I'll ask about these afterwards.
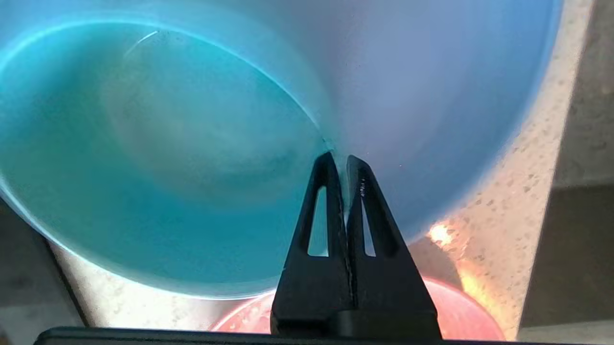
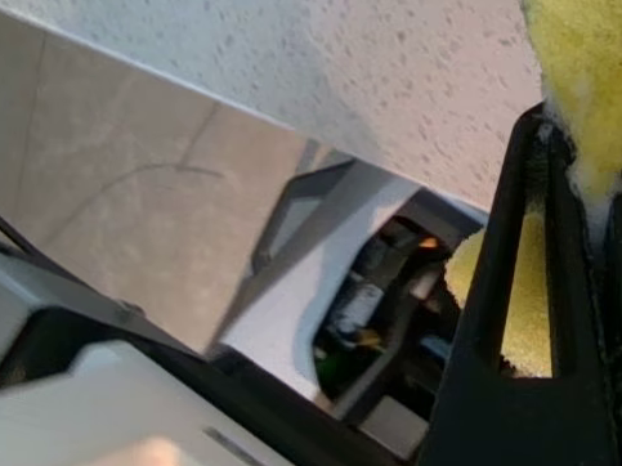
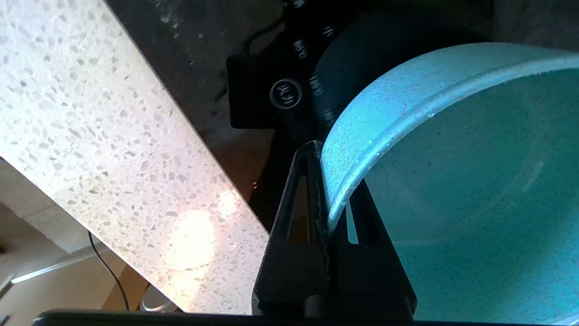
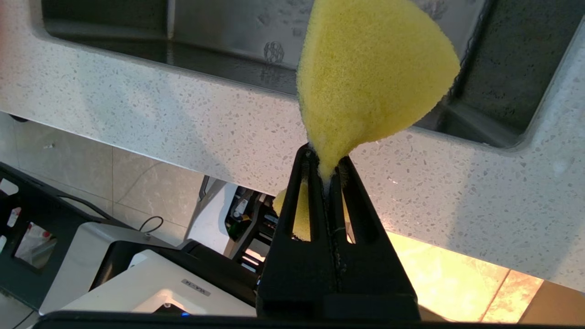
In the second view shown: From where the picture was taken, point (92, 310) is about 0.499 metres away.
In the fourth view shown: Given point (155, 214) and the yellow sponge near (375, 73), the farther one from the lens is point (155, 214).
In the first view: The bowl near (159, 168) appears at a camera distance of 0.157 metres.
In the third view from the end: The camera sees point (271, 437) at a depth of 0.473 metres.
